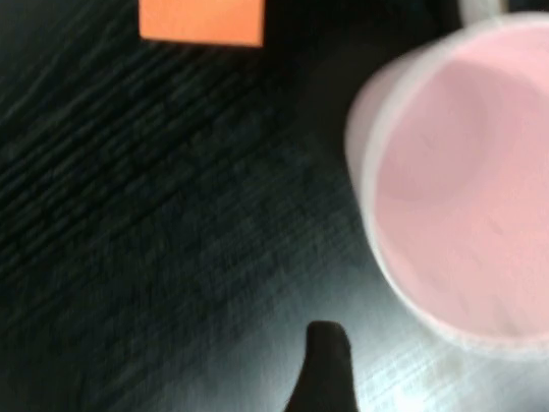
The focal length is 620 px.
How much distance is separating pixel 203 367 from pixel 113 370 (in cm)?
3.4

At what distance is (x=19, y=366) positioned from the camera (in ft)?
0.765

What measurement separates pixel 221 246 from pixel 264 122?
1.94 inches

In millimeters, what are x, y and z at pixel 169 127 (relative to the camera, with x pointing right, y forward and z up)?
(-37, 220, 28)

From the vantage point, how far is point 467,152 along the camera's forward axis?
0.210 metres

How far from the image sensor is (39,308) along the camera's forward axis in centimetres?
23.0

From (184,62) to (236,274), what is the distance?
7.9 cm

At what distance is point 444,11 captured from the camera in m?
0.218

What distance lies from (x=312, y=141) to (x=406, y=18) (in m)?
0.053

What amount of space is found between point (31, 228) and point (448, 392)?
0.171 meters

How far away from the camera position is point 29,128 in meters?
0.219

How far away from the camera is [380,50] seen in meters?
0.219

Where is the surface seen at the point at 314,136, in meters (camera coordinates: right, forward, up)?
(0.015, 0.227, 0.025)

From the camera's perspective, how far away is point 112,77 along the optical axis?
0.714 feet

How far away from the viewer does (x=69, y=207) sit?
0.739ft

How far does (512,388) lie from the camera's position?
0.811 ft

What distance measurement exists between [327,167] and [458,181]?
4.7cm

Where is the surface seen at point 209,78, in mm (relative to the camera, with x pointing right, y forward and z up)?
(-23, 218, 45)
